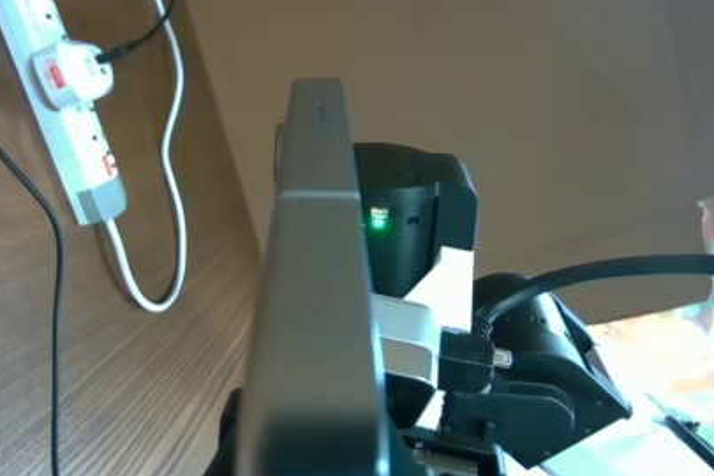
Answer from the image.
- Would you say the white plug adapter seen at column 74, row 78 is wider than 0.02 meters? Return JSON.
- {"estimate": true}
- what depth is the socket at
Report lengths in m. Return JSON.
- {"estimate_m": 0.447}
